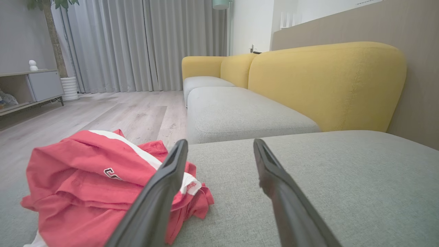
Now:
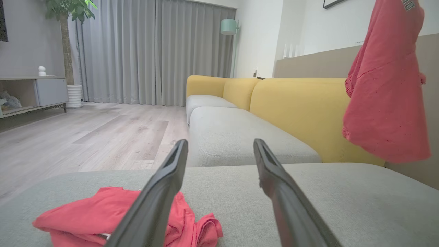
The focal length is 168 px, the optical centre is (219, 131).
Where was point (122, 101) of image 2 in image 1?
[118, 90]
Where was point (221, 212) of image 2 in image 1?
[215, 183]
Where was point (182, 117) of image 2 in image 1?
[181, 101]
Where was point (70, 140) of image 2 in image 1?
[70, 132]
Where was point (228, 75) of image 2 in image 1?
[224, 53]
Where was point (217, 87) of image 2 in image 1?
[214, 66]
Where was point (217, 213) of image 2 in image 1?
[210, 184]
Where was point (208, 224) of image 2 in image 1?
[197, 193]
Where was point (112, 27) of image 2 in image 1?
[98, 12]
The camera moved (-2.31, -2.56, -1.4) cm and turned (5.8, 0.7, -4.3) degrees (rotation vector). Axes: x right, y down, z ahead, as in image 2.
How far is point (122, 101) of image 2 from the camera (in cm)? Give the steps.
In image 1: (118, 90)
Lens distortion: small
Corrected for the turn = (118, 90) rotated by (-5.8, -0.7, 4.3) degrees = (120, 100)
Parallax in x = 120 - 122 = -2 px, too small to triangulate
Depth by eye ≈ 339.0 cm
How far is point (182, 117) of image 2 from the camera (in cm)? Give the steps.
In image 1: (181, 101)
Lens distortion: small
Corrected for the turn = (181, 101) rotated by (-5.8, -0.7, 4.3) degrees = (181, 115)
Parallax in y = 115 - 117 = -2 px, too small to triangulate
Depth by eye ≈ 262.3 cm
